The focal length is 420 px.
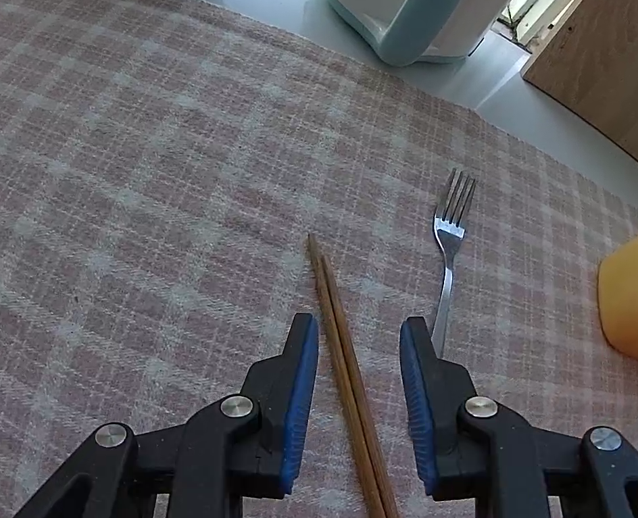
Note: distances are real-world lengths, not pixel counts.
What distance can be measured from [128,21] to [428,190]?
261 mm

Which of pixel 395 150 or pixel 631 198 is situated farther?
pixel 631 198

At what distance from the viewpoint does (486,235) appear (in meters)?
0.28

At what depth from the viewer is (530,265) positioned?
286 mm

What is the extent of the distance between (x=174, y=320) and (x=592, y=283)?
0.32m

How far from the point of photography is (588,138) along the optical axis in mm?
408

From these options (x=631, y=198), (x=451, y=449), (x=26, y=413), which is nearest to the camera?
(x=451, y=449)

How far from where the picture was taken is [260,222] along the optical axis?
231 millimetres

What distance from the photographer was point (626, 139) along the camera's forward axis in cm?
42.2

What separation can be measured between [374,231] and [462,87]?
0.657ft

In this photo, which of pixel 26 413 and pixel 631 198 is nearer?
pixel 26 413

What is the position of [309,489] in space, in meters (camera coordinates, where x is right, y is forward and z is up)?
(-0.007, 0.184, -0.115)

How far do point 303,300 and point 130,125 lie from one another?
0.483 ft

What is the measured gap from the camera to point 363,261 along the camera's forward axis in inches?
9.53

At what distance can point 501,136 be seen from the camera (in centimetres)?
33.5

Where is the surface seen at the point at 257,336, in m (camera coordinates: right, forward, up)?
(-0.031, 0.207, -0.039)

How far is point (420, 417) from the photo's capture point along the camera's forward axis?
0.266ft

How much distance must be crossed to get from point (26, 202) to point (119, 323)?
0.09 metres

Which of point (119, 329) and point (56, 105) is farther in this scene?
point (56, 105)

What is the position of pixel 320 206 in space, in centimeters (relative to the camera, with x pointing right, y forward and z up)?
(0.1, 24.8, 3.1)

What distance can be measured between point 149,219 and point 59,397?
10.5cm

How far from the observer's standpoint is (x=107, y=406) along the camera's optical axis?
17.0cm

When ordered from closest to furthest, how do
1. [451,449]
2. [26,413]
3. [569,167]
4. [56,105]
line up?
[451,449] → [26,413] → [56,105] → [569,167]
